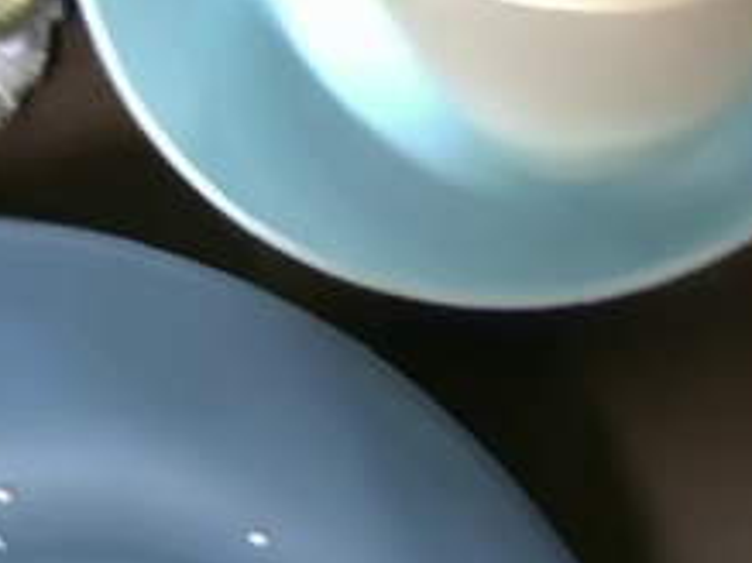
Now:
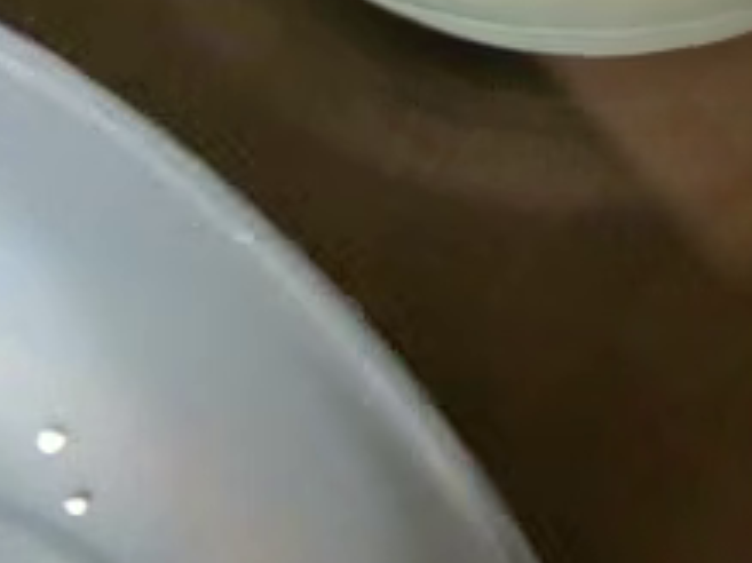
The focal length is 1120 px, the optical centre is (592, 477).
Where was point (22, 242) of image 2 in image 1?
[163, 421]
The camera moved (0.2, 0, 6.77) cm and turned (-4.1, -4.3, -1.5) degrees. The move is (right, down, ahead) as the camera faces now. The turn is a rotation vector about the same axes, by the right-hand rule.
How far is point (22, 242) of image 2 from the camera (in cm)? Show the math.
In image 1: (163, 421)
Lens distortion: small
With the camera's turn undone = (163, 421) rotated by (4.1, 4.3, 1.5) degrees = (257, 333)
Disparity in x = 257 - 22 = 235 px
Pixels from centre = 257 - 592 = -335 px
Depth = (focal length * move right - pixels from centre * move ahead) / disparity = (1120 * 0.2 - (-335) * 6.77) / 235 = (224 - (-2267.95)) / 235 = 2491.95 / 235 = 10.6 cm
